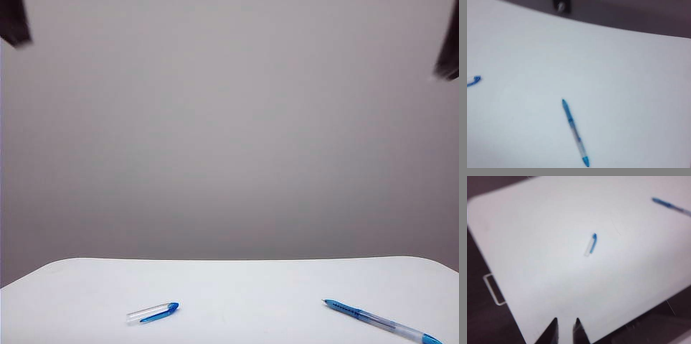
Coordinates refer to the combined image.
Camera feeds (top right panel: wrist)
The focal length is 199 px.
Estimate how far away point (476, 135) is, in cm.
38.9
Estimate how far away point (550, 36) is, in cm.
45.3
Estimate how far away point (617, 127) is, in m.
0.369
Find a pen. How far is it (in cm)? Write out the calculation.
Pixel: (574, 132)
Endpoints: (563, 98), (588, 167)
Apparent span = sqrt((588 - 563)^2 + (167 - 98)^2) = 73 px
Real span ≈ 13.7 cm
Distance = focal length * real span / apparent span = 199 * 13.7 / 73 = 37.3 cm
